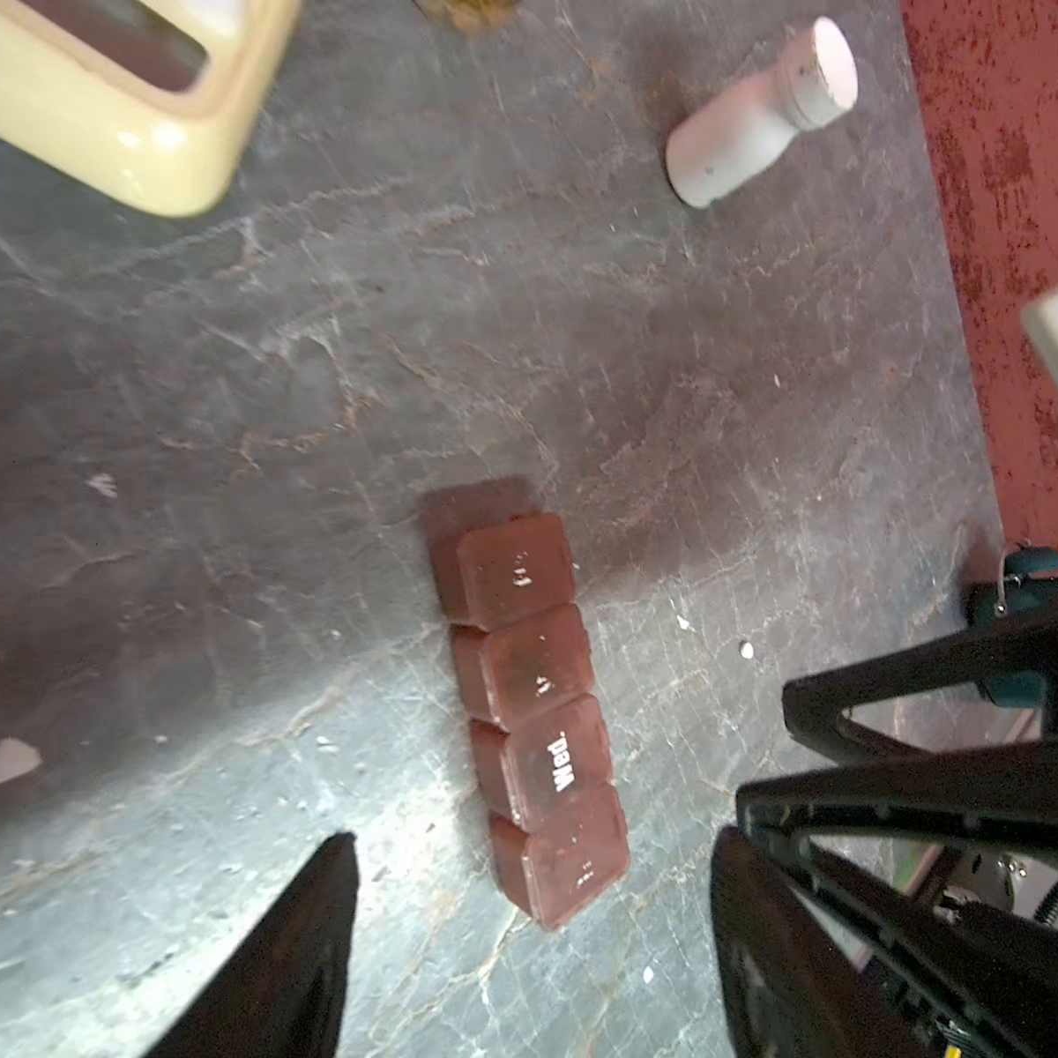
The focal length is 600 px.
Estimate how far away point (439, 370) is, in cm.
19.9
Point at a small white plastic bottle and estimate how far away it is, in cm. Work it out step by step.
Pixel: (737, 134)
Edge pixels: (737, 83), (786, 147)
Size in the image = sqrt((786 - 737)^2 + (147 - 83)^2) = 81 px
True size ≈ 3.2 cm
Distance from the camera = focal length * true size / size in the image = 600 * 3.2 / 81 = 23.7 cm
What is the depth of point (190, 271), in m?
0.159
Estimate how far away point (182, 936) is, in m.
0.145
